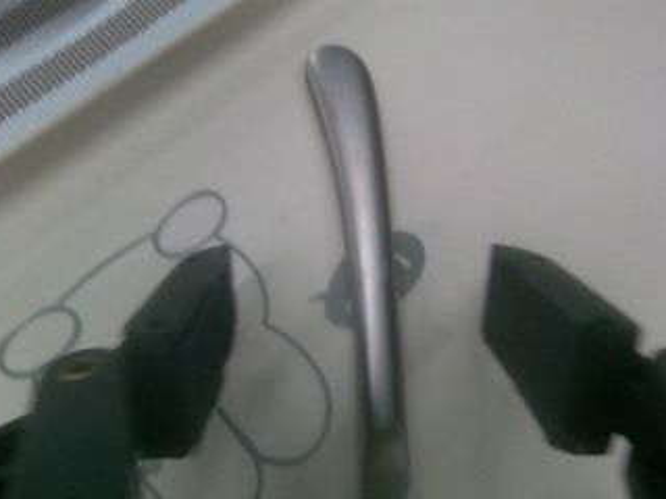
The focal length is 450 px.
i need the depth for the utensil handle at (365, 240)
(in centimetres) approx. 12.3 cm
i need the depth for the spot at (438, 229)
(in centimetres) approx. 12.6 cm
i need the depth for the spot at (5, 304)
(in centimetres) approx. 11.1 cm
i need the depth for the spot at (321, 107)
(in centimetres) approx. 13.2 cm
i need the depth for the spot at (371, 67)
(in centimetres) approx. 13.7 cm
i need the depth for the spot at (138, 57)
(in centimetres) approx. 13.5 cm
